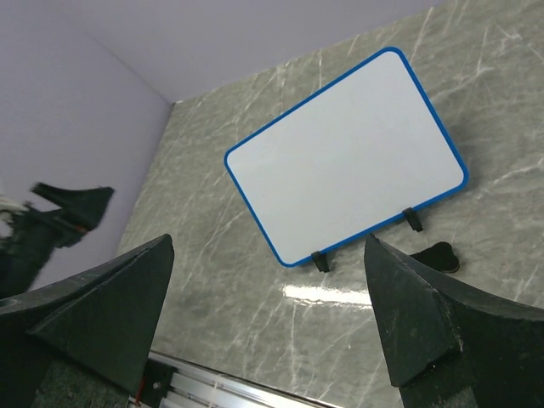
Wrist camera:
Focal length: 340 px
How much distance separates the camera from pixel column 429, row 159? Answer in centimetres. Its depth is about 44.2 centimetres.
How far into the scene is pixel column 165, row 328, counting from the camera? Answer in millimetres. It's about 659 millimetres away.
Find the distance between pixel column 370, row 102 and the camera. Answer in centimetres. Roughly 45.0 centimetres from the viewpoint.
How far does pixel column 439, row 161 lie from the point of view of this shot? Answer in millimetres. Its depth is about 439 millimetres.
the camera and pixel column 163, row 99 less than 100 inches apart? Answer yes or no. Yes.
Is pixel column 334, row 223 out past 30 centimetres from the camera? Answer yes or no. Yes.
